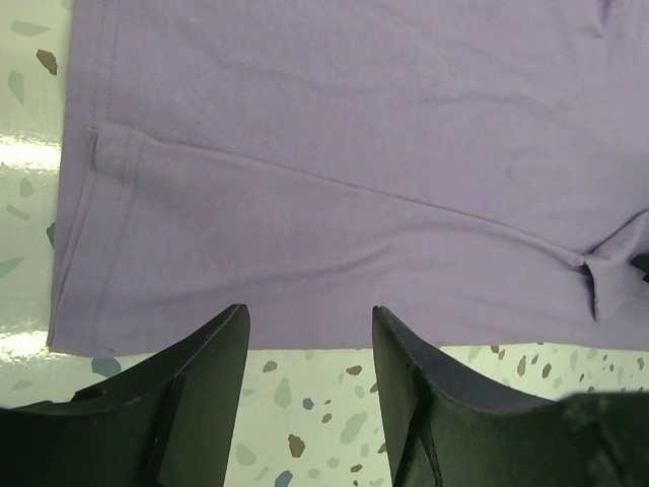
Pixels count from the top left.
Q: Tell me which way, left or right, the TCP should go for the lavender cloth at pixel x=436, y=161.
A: right
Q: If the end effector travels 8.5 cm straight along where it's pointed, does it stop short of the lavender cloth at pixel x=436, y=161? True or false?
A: True.
